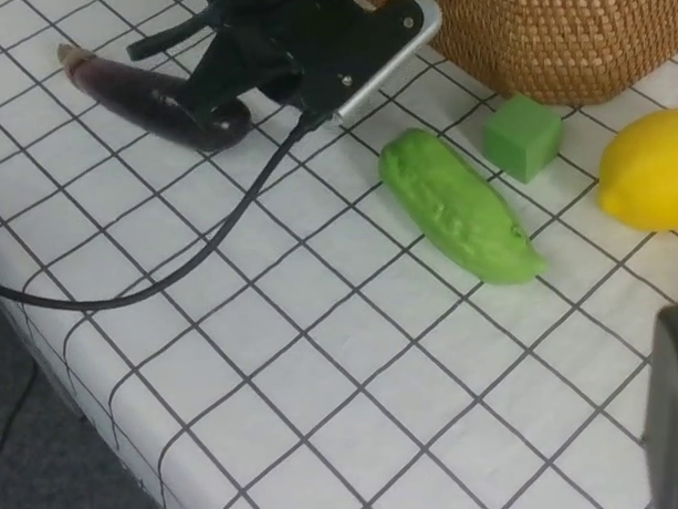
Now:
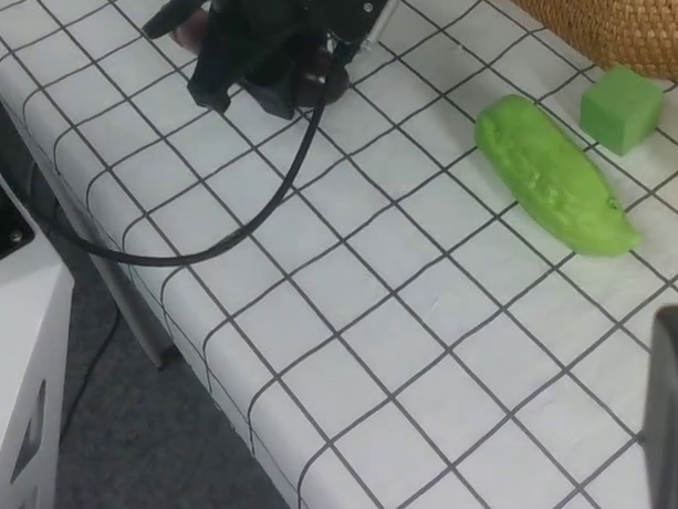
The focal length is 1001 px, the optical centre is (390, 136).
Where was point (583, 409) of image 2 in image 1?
[496, 438]
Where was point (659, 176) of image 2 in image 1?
[562, 201]
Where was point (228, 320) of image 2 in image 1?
[133, 372]
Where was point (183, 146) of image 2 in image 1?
[81, 196]
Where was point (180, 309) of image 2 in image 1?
[84, 363]
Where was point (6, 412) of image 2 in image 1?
out of view
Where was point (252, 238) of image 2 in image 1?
[158, 287]
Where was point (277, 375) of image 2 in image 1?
[185, 426]
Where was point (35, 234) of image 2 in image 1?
out of view
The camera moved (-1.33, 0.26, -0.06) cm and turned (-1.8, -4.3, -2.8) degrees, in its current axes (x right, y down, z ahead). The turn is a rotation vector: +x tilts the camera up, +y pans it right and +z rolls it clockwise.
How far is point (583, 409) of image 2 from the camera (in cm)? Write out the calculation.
In image 1: (496, 438)
Lens distortion: small
Corrected for the turn = (496, 438) rotated by (1.8, 4.3, 2.8) degrees = (557, 414)
Parallax in x = 557 - 583 = -26 px
Pixels from centre = 557 - 390 = 167 px
Depth = (focal length · move right - pixels from centre · move ahead) / parallax = (1001 · (-1.33) - 167 · (-0.06)) / (-26) = (-1331.33 - (-10.02)) / (-26) = -1321.31 / (-26) = 50.8 cm
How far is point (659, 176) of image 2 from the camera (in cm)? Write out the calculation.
In image 1: (562, 201)
Lens distortion: small
Corrected for the turn = (562, 201) rotated by (1.8, 4.3, 2.8) degrees = (637, 181)
Parallax in x = 637 - 659 = -22 px
Pixels from centre = 637 - 390 = 247 px
Depth = (focal length · move right - pixels from centre · move ahead) / parallax = (1001 · (-1.33) - 247 · (-0.06)) / (-22) = (-1331.33 - (-14.82)) / (-22) = -1316.51 / (-22) = 59.8 cm
